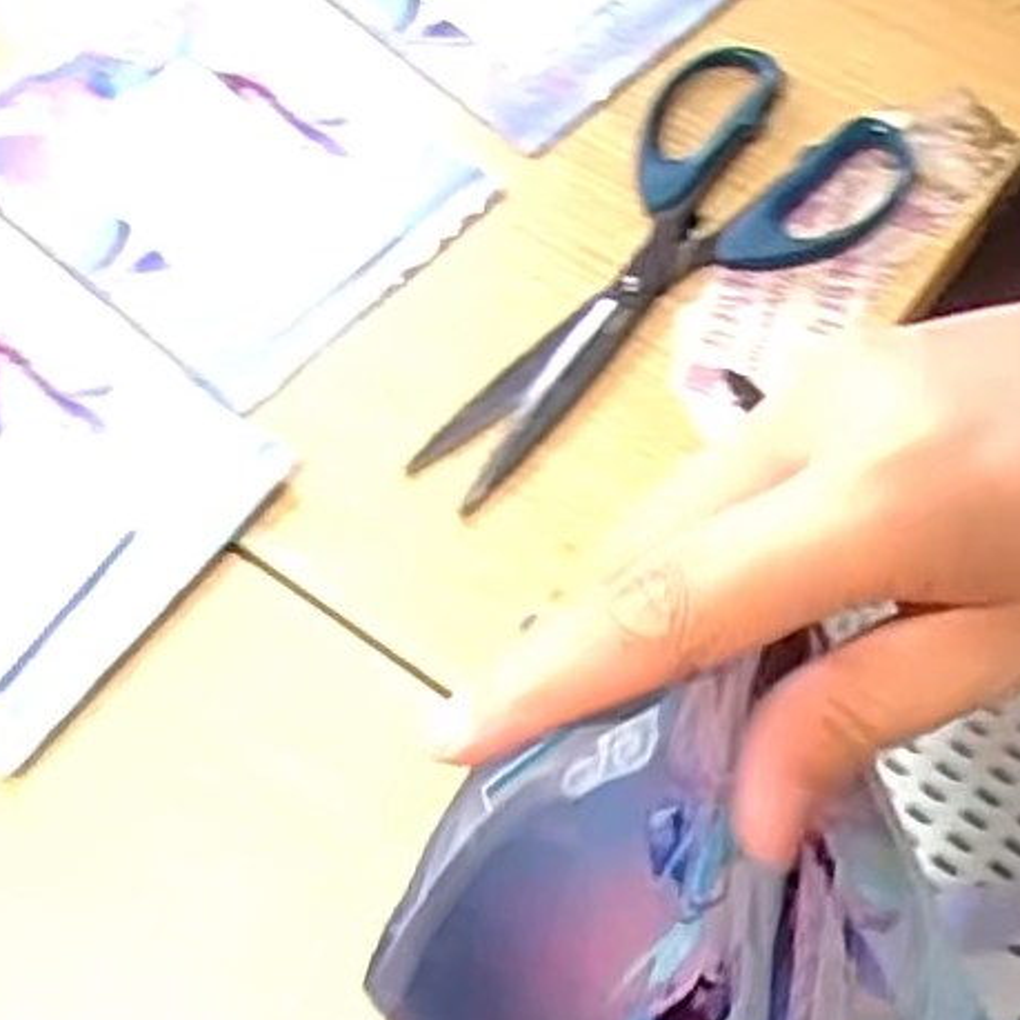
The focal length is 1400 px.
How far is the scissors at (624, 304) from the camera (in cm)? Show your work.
Edges: (405, 472), (899, 127)
Real span across the line of sight ≈ 20.4 cm
Span in pixels = sqrt((899 - 405)^2 + (472 - 127)^2) = 603 px
Distance = focal length * real span / span in pixels = 1400 * 20.4 / 603 = 47.4 cm
